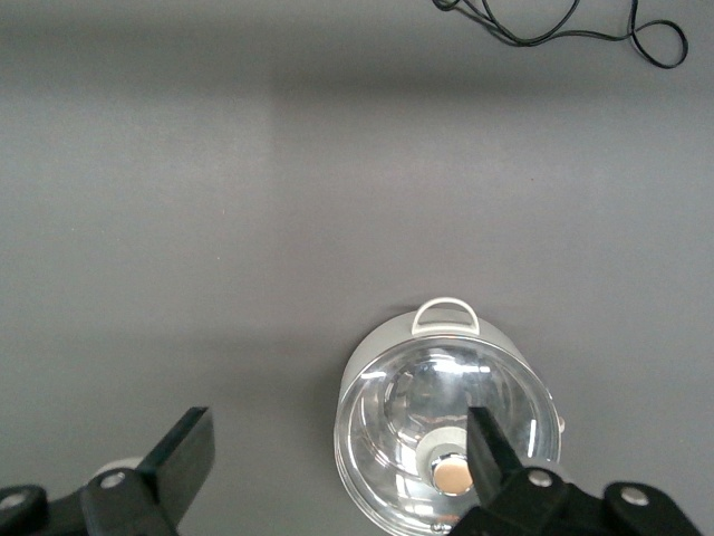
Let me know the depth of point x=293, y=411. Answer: 60.0 cm
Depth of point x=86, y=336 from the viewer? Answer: 60.2 cm
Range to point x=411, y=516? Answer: 47.7 cm
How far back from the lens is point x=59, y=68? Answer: 56.2 cm
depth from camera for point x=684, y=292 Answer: 55.5 cm
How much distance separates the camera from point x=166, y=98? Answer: 55.9 cm
